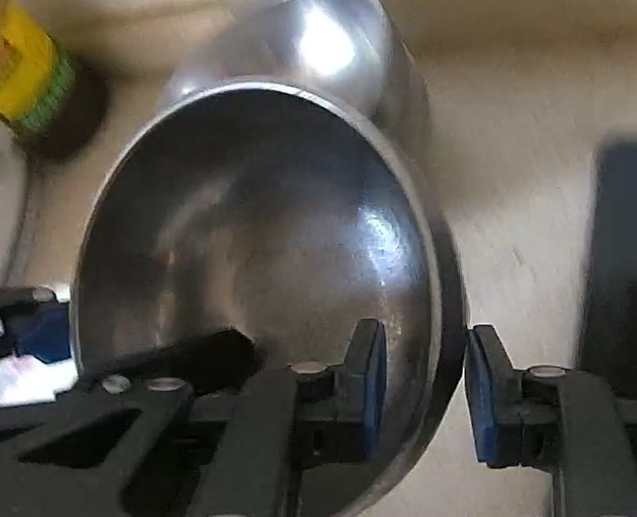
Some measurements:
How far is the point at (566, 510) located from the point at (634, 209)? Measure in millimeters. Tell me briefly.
The real-world distance between the point at (566, 510) and the point at (634, 209) is approximately 206 millimeters.
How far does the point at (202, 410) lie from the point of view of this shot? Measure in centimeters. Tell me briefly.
The range from the camera to the point at (202, 410) is 9 centimeters.
